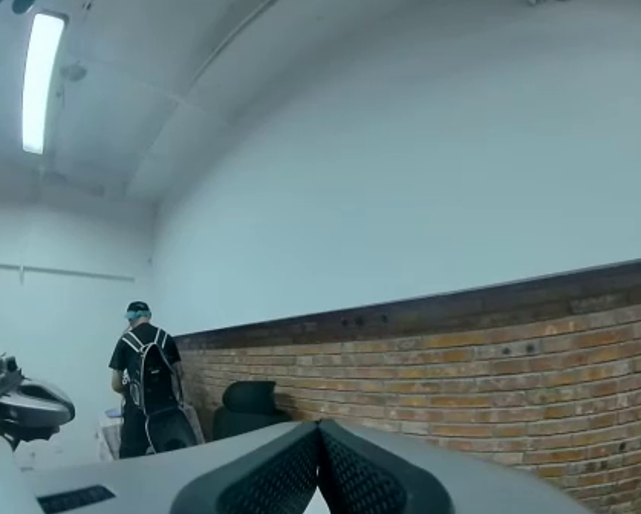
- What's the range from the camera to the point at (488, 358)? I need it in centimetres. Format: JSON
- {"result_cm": 66.3}
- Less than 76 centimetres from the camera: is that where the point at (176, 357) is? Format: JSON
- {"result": false}
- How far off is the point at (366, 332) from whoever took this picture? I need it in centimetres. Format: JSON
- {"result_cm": 96.1}
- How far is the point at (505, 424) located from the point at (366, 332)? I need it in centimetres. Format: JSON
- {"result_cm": 66.7}
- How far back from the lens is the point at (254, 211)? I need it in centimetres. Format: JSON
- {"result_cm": 136.2}
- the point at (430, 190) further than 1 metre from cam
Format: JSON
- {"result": false}
